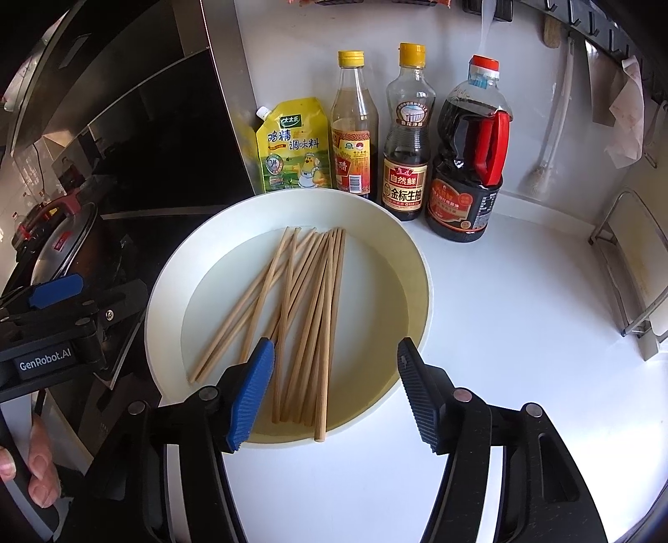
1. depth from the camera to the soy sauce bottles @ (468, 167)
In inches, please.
I'd say 10.3 inches.
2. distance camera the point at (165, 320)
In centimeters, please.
Approximately 24.3 centimeters.
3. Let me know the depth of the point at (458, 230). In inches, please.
That's 12.7 inches.
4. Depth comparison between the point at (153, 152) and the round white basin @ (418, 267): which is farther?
The point at (153, 152), it's more distant.
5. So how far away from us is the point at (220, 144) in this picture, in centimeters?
Roughly 32.5 centimeters.
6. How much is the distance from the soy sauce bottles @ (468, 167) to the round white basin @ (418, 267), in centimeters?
Just about 15.7 centimeters.
